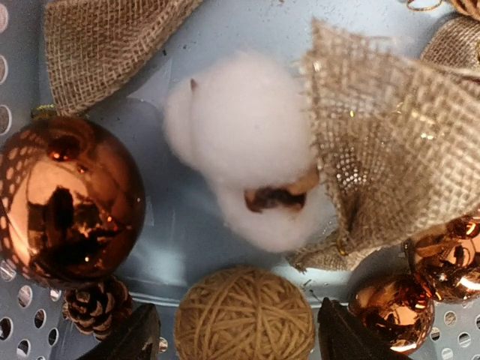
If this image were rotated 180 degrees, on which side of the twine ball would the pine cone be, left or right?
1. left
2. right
2. right
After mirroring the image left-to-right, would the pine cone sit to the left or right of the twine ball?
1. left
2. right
2. right
